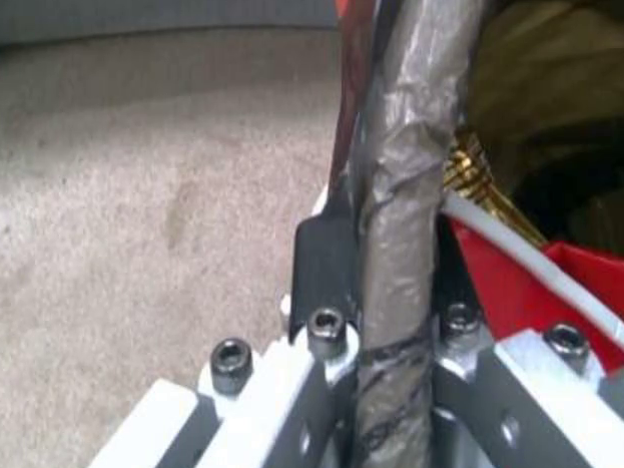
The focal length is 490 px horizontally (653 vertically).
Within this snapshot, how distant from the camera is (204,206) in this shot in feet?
1.76

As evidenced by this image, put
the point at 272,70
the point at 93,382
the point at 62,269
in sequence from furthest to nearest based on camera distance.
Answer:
the point at 272,70, the point at 62,269, the point at 93,382

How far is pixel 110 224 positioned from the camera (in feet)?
1.74

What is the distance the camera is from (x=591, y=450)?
73 mm

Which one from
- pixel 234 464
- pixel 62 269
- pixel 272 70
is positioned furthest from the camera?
pixel 272 70

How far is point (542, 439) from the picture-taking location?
0.08 m

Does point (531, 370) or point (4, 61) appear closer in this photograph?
point (531, 370)

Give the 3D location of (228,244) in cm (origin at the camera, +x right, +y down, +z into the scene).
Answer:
(-8.5, 0.7, 51.0)

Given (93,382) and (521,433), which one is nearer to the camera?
(521,433)

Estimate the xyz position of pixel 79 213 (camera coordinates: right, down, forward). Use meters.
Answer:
(-0.254, -0.017, 0.538)

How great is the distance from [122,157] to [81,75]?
0.15 meters

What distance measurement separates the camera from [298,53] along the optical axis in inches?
26.12

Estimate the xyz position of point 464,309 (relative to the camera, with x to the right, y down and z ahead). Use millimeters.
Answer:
(35, 13, 112)

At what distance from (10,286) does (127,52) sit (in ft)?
0.99

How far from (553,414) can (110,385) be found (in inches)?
16.86

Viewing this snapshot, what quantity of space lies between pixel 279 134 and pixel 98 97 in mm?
249

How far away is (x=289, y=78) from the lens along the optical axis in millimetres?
637

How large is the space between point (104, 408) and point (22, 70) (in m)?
0.43

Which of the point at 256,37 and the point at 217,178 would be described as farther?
the point at 256,37

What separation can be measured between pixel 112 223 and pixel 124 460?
19.16 inches

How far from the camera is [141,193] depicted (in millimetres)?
550

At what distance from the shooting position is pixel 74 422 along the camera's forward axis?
0.42m

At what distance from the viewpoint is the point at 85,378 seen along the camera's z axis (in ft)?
1.46
